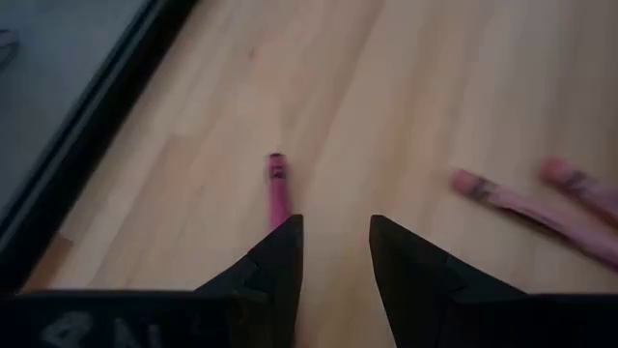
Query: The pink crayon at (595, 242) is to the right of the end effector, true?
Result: yes
